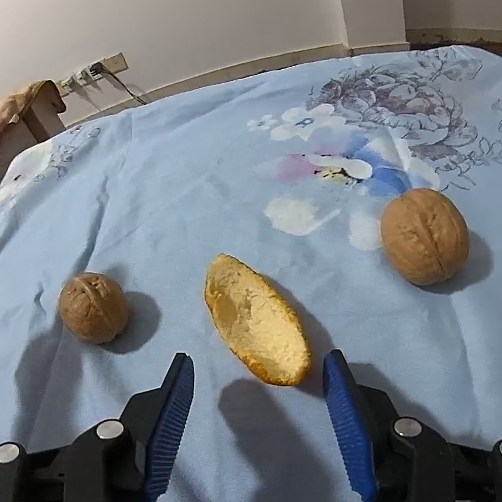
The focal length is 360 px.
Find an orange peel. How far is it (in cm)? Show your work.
Location: (256, 324)
Edges: (227, 346), (284, 298)
Size in the image = √((284 − 227)² + (346 − 298)²) = 75 px
Real size ≈ 2.8 cm
Distance from the camera = focal length × real size / size in the image = 360 × 2.8 / 75 = 13.4 cm
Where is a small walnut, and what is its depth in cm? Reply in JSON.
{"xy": [93, 307], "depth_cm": 14.7}
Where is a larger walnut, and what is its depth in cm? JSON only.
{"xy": [426, 235], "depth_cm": 12.2}
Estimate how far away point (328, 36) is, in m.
1.351
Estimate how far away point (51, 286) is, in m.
0.199
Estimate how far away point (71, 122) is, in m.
1.573
